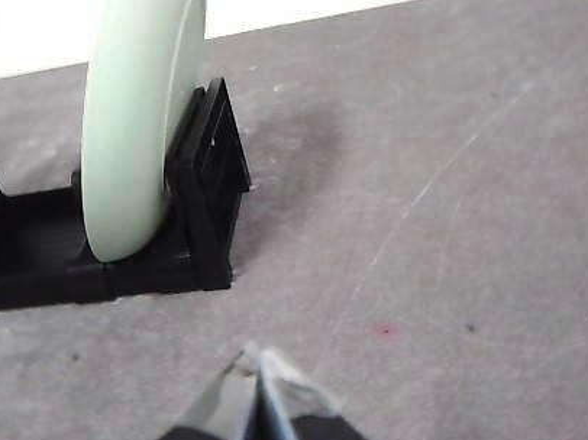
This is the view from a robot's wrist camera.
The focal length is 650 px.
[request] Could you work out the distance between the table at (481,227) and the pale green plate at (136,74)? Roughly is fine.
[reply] approx. 198 mm
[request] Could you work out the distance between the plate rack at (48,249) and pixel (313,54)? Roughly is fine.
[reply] approx. 337 mm
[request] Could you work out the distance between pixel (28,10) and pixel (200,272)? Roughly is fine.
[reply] approx. 539 mm
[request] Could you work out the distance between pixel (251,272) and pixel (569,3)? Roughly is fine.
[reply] approx. 439 mm
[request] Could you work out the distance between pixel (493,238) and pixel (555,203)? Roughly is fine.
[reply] approx. 45 mm
